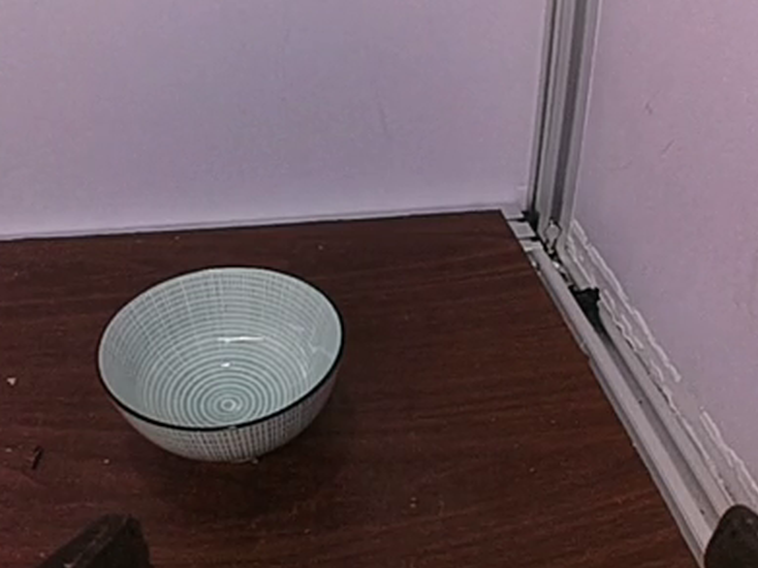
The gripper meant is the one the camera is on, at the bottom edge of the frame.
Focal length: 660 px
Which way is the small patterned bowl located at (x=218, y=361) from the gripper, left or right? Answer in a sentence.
The side of the gripper that the small patterned bowl located at (x=218, y=361) is on is the left.
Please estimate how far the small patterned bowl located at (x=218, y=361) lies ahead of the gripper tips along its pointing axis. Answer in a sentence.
The remaining forward travel before the fingers are even with the small patterned bowl located at (x=218, y=361) is 7.4 in.
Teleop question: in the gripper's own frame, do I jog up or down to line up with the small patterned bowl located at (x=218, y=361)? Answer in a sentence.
In the gripper's own frame, pointing straight at the small patterned bowl located at (x=218, y=361) requires the gripper to move down.
